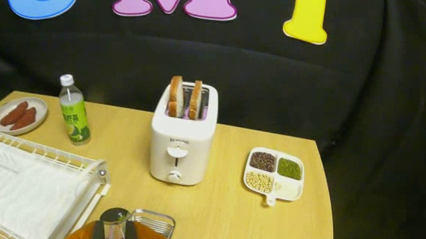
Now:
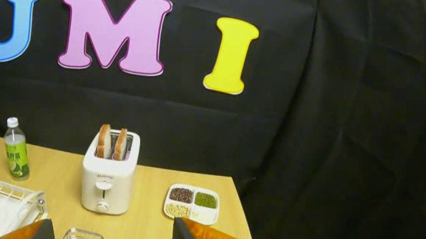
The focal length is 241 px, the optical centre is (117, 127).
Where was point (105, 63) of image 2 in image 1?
[169, 8]
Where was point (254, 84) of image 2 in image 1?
[336, 36]
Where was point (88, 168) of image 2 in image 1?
[159, 131]
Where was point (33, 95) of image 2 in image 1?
[90, 48]
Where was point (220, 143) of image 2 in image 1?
[302, 101]
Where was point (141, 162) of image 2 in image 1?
[219, 121]
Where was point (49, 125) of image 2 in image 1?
[111, 79]
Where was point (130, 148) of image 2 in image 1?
[206, 105]
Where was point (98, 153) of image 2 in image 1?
[170, 111]
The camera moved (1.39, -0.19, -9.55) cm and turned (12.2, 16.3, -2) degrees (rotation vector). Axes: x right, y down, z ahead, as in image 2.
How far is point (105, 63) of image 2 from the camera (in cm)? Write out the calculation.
In image 1: (169, 8)
Lens distortion: too large to triangulate
Depth ≈ 74.4 cm
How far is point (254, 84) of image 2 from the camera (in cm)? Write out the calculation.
In image 1: (336, 36)
Lens distortion: too large to triangulate
Depth ≈ 72.9 cm
